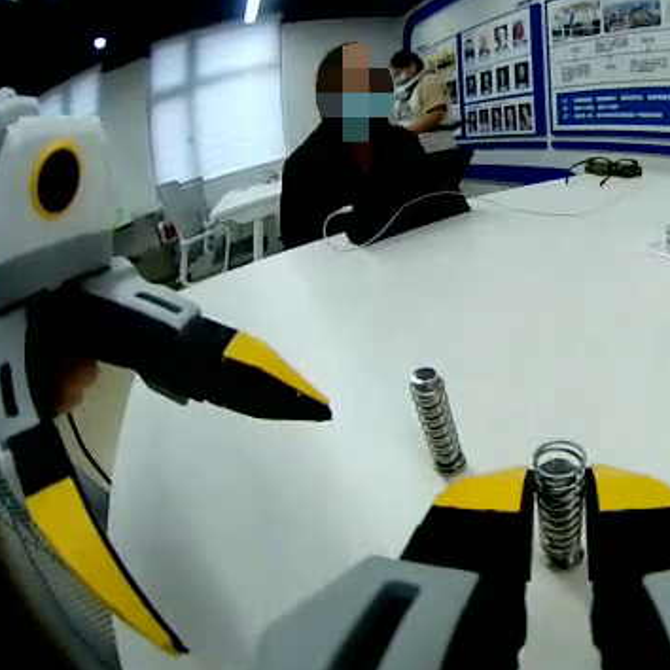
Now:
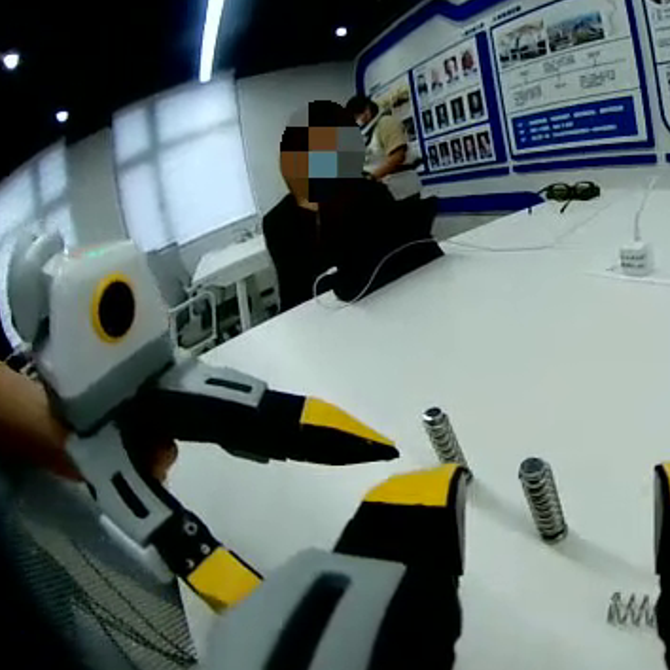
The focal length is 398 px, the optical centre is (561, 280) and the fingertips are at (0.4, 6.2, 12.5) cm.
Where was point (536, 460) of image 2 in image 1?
[559, 460]
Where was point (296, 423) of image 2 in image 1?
[219, 355]
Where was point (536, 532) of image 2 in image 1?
[540, 549]
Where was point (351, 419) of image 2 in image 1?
[281, 362]
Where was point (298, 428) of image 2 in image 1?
[220, 362]
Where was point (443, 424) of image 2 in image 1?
[437, 392]
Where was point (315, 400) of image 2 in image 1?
[247, 335]
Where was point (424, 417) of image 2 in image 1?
[413, 379]
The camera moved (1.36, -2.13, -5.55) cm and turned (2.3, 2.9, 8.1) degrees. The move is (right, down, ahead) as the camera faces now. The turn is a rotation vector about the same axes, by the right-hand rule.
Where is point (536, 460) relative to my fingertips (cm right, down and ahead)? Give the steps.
In image 1: (559, 460)
Lens distortion: too large to triangulate
Depth by eye ≈ 16.8 cm
Right of the camera ≈ -1.1 cm
Down from the camera ≈ 8.2 cm
From the fingertips = (right, down, depth) - fingertips = (-1.1, 8.2, 16.8) - (0.4, 6.2, 12.5) = (-1.5, 2.0, 4.3) cm
Between the fingers? no
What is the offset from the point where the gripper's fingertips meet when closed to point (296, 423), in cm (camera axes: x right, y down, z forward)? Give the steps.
In image 1: (219, 355)
Lens distortion: too large to triangulate
Depth by eye ≈ 13.4 cm
Right of the camera ≈ -11.3 cm
Down from the camera ≈ 6.0 cm
From the fingertips = (right, down, depth) - fingertips = (-11.3, 6.0, 13.4) - (0.4, 6.2, 12.5) = (-11.7, -0.2, 0.9) cm
Between the fingers? no
